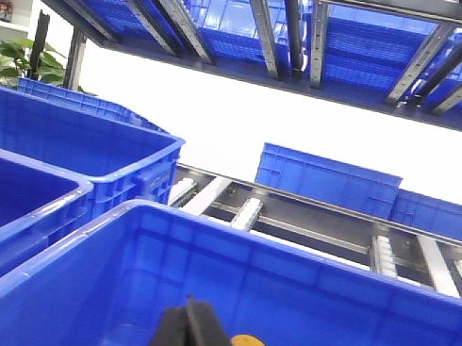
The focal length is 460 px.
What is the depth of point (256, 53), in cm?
147.4
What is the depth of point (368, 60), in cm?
129.0
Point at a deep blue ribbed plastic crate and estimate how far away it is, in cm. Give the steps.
Pixel: (366, 190)
Endpoints: (259, 163), (394, 198)
Size in pixels = sqrt((394 - 259)^2 + (198 - 163)^2) = 139 px
Actual size: about 35.5 cm
Distance = focal length * actual size / size in pixels = 460 * 35.5 / 139 = 117.5 cm
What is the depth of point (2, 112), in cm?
87.7
